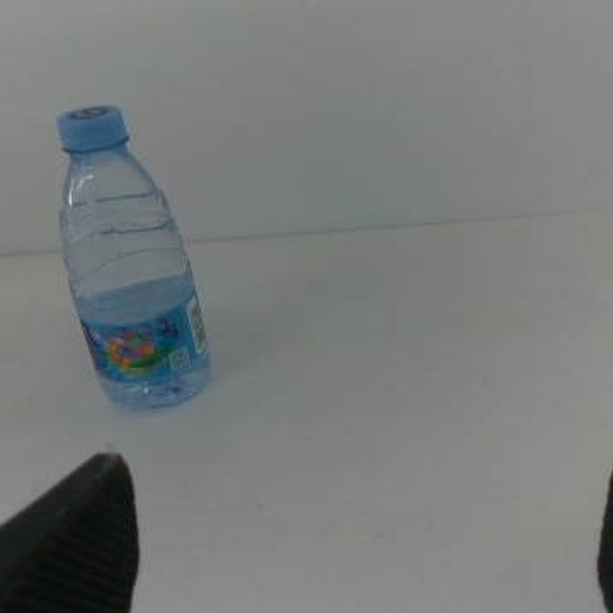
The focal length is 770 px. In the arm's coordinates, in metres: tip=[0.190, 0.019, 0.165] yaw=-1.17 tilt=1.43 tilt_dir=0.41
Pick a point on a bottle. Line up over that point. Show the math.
Bottle: at (130, 269)
Spot straight below the gripper: below the image
Gap right in the image ≈ -0.119 m
Gap up in the image ≈ 0.281 m
Image right, in the arm's axes = (cos(yaw), sin(yaw)) = (cos(-1.17), sin(-1.17)) = (0.390, -0.921)
Image up, in the arm's axes = (-sin(yaw), cos(yaw)) = (0.921, 0.390)
Move = gap right · image right + gap up · image up = -0.119 · (0.390, -0.921) + 0.281 · (0.921, 0.390) = (0.212, 0.219) m
Target = tip + move = (0.190, 0.019) + (0.212, 0.219) = (0.402, 0.238) m
Distance to move = √(0.212² + 0.219²) = 0.305 m
Lined up before the move (within 0.02 m)? 0.305 ≥ 0.02, so no
